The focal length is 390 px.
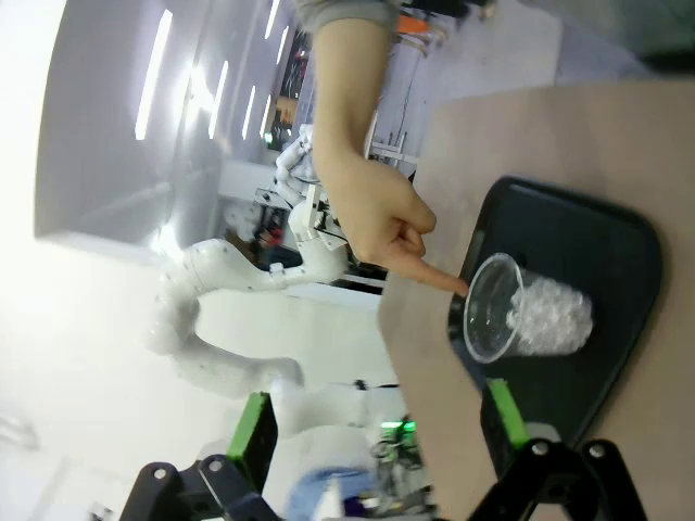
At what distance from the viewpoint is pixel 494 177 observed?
554 millimetres

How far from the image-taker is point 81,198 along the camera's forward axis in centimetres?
203.5

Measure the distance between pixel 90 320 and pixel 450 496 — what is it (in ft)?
6.448

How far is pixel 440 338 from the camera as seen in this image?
64.4cm

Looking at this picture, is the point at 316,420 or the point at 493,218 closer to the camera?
the point at 493,218

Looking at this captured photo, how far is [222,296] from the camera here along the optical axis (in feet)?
5.987

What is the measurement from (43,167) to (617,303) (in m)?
2.314

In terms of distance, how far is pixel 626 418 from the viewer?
0.813ft

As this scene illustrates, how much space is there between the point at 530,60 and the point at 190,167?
3.602 metres

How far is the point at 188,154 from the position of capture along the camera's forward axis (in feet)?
12.722

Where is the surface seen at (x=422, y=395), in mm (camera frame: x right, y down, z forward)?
(133, 217, 659)

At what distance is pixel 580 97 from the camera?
36.0 centimetres

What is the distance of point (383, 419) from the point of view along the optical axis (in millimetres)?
892

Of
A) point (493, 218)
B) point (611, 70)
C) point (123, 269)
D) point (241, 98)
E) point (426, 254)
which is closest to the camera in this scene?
point (493, 218)

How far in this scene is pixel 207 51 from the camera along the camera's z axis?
341.3 centimetres

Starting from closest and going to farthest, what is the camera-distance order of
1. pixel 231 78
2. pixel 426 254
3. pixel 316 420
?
pixel 426 254 < pixel 316 420 < pixel 231 78

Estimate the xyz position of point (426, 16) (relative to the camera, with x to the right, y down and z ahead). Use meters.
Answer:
(0.889, -2.912, 3.679)

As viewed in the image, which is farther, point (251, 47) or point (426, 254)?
point (251, 47)

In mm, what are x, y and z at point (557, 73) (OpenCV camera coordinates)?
(1034, -987, 1543)

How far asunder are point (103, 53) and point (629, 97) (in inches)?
101.41

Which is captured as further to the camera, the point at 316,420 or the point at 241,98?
the point at 241,98

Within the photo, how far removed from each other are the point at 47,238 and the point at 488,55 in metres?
3.023

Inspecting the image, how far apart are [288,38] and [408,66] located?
318.0 centimetres
